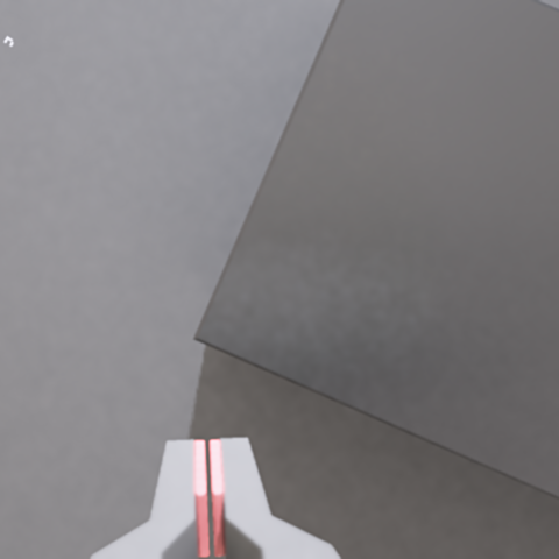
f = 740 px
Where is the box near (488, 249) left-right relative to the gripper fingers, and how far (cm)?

5.5 centimeters to the right

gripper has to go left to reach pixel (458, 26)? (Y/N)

N

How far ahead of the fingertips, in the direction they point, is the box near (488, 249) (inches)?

approx. 0.5 inches

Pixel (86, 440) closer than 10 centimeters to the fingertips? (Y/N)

Y

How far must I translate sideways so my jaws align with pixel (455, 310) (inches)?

1.9 inches to the right

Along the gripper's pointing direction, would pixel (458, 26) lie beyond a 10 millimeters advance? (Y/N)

Y

